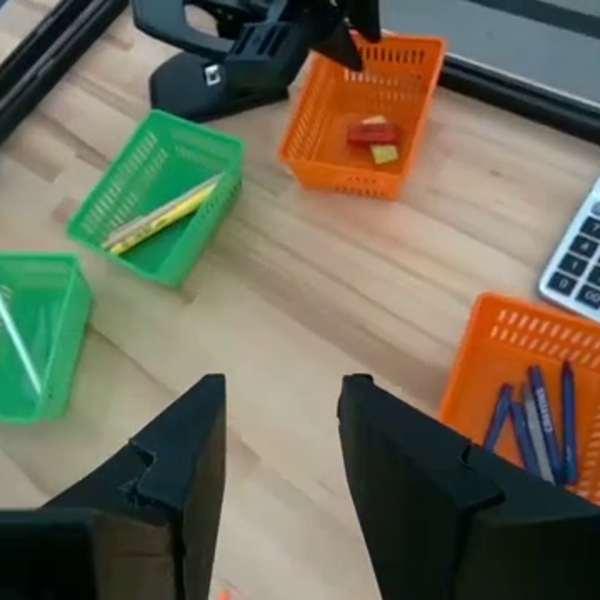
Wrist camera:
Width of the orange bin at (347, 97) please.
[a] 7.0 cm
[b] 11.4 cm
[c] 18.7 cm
b
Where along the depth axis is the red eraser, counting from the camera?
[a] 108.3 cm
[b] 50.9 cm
b
